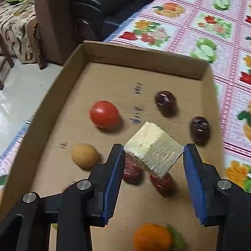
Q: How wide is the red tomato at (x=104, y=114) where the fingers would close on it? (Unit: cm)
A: 3.3cm
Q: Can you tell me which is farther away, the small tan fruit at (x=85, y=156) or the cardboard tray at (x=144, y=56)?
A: the cardboard tray
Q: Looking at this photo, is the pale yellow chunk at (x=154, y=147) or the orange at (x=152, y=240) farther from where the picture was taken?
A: the orange
